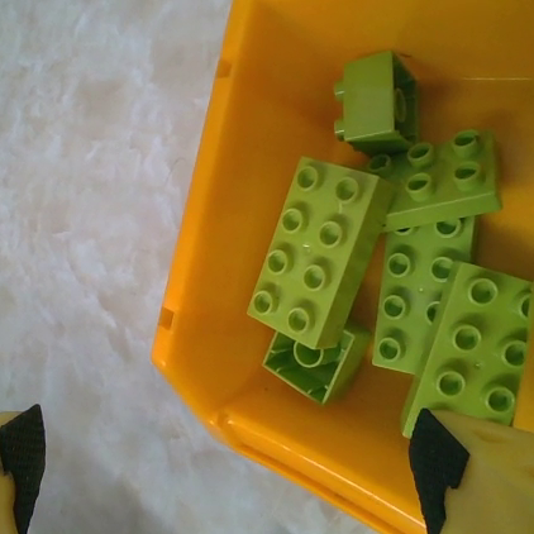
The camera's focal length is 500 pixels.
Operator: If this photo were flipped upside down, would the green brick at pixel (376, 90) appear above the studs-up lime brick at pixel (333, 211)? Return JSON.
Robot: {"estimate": "no"}
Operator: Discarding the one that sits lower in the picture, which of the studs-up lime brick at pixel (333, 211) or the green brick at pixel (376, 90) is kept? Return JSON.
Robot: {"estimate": "the green brick"}
